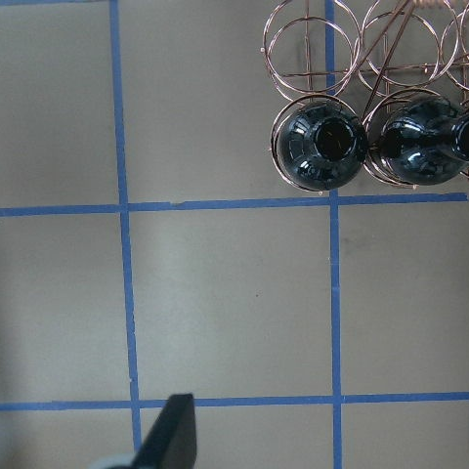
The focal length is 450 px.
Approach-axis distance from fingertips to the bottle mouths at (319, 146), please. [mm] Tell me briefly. Looks like 115 mm.
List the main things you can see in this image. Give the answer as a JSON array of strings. ["wire rack", "dark glass bottles", "grey surface", "blue grid lines", "dark blurry object at the bottom edge"]
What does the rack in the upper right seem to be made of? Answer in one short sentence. It seems to be made of metal wire.
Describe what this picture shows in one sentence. A view from above of a grey surface marked with a blue grid, with dark bottles in a copper-coloured wire rack at the upper right and a blurry dark object at the bottom edge.
